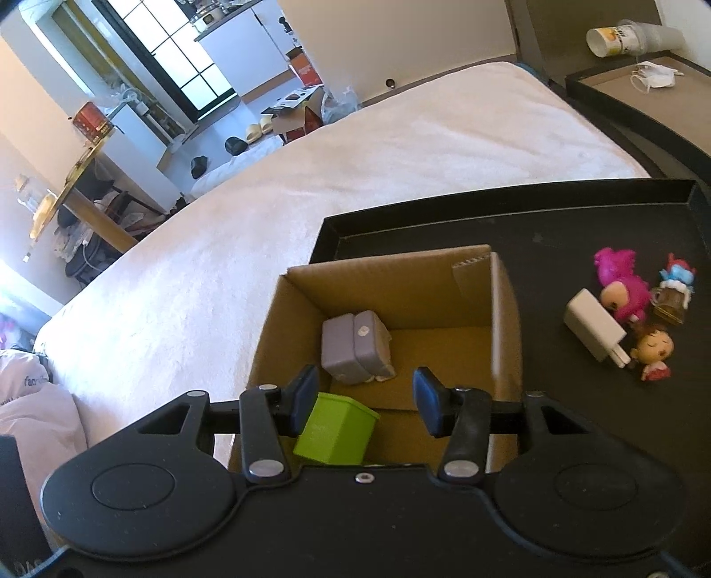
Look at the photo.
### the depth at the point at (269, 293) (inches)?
13.8 in from the camera.

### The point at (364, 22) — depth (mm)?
That's 949 mm.

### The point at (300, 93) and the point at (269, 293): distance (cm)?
Around 126.5 cm, point to point.

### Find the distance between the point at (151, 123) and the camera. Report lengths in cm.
Roughly 209.8 cm.

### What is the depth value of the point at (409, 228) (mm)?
Estimated at 314 mm.

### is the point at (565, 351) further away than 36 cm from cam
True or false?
False.

